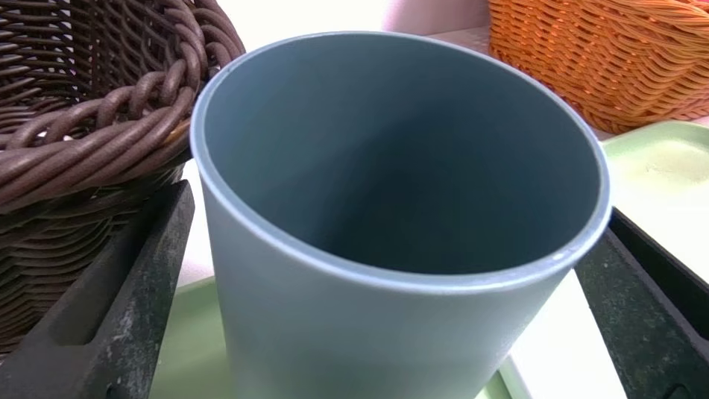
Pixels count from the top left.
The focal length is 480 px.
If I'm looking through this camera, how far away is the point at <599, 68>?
approximately 27.6 cm
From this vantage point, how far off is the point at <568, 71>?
approximately 29.8 cm
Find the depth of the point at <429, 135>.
approximately 11.6 cm
